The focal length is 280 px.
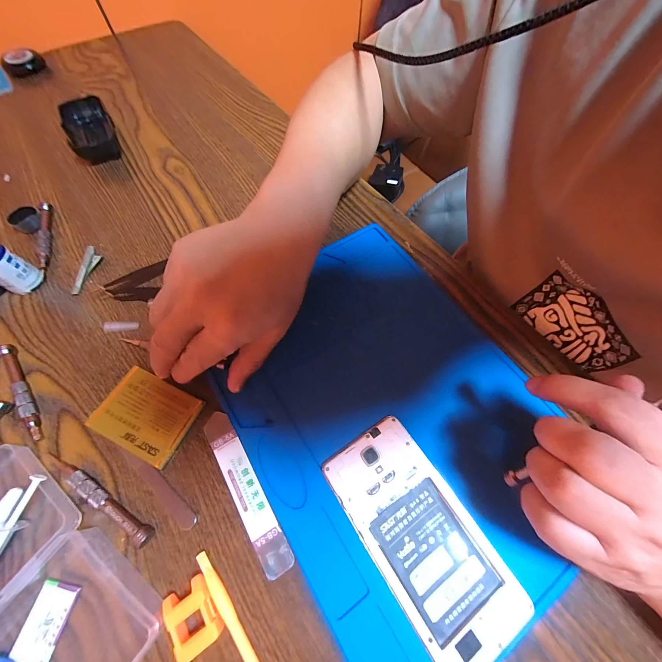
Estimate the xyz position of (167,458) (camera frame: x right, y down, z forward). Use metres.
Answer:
(-0.124, 0.097, 0.213)

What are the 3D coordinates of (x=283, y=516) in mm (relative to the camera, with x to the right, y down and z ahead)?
(-34, 132, 201)

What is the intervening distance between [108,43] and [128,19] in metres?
0.080

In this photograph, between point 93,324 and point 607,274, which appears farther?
point 93,324

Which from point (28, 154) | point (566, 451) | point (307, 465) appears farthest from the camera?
point (28, 154)

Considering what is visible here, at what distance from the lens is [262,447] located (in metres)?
0.219

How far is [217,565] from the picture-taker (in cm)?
18.9

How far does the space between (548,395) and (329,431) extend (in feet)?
0.493

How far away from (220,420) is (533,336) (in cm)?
29.2

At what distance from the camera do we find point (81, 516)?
197 mm

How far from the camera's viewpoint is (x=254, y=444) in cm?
22.0

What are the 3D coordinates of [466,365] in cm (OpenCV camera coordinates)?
(12.0, 3.1, 24.9)

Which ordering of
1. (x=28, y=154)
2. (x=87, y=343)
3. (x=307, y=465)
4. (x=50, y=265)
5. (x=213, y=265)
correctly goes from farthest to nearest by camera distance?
(x=28, y=154) → (x=50, y=265) → (x=87, y=343) → (x=307, y=465) → (x=213, y=265)

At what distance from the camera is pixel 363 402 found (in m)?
0.236

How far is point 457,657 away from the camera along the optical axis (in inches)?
6.52

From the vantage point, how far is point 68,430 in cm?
22.4

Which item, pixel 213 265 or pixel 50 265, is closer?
pixel 213 265

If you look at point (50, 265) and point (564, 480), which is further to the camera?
point (50, 265)

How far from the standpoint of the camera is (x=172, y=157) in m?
0.368

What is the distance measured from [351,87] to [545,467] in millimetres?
334

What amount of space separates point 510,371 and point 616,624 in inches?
6.63

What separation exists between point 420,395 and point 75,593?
270mm

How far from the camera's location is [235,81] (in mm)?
455
